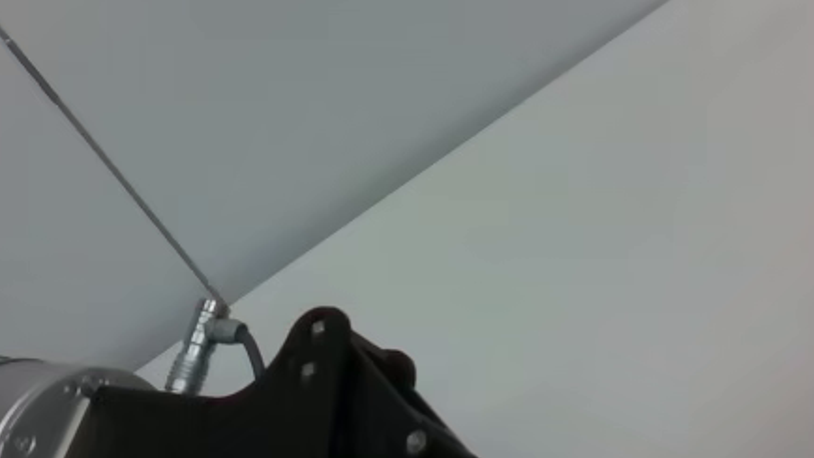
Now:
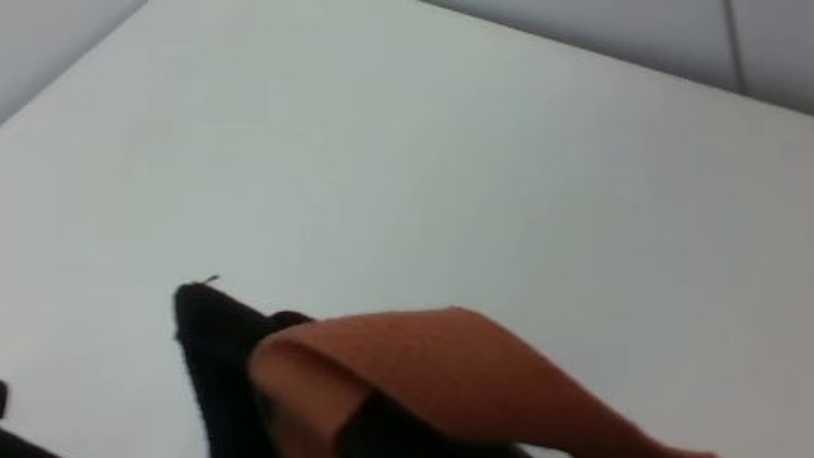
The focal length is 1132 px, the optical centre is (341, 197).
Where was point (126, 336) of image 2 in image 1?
[597, 365]
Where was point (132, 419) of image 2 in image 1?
[595, 456]
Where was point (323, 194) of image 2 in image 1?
out of view
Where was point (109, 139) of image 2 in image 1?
[599, 153]
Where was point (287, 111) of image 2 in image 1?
[808, 144]
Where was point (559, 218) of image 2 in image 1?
out of view
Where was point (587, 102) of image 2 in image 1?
out of view
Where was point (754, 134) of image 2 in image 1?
out of view
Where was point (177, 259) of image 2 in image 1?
[660, 292]
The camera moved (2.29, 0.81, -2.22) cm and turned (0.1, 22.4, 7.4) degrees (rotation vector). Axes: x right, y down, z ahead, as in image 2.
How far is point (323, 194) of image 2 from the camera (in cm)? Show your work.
Match in image 1: out of view, so can't triangulate
Estimated depth ≈ 57.1 cm
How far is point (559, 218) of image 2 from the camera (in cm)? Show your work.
Match in image 1: out of view, so can't triangulate
Estimated depth ≈ 50.1 cm
